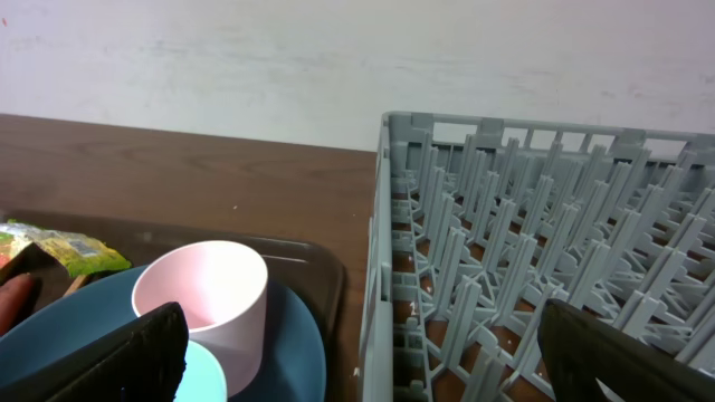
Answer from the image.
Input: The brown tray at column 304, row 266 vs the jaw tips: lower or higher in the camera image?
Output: In the camera image, the brown tray at column 304, row 266 appears higher than the jaw tips.
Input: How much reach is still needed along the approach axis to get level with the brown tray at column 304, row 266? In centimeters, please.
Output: Estimated 22.6 cm.
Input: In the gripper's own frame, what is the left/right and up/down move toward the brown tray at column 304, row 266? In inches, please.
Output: You'd move 2.0 in to the left and 5.4 in down.
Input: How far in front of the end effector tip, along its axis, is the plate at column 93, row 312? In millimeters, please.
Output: Around 122 mm forward.
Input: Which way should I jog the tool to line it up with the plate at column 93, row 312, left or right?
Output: My answer: left.
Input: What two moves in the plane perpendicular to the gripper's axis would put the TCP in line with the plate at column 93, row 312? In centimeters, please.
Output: The in-plane displacement from the gripper axis to the plate at column 93, row 312 amounts to 18.3 cm to the left and 10.5 cm down.
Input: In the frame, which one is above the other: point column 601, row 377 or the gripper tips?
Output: In the frame, the gripper tips are above point column 601, row 377.
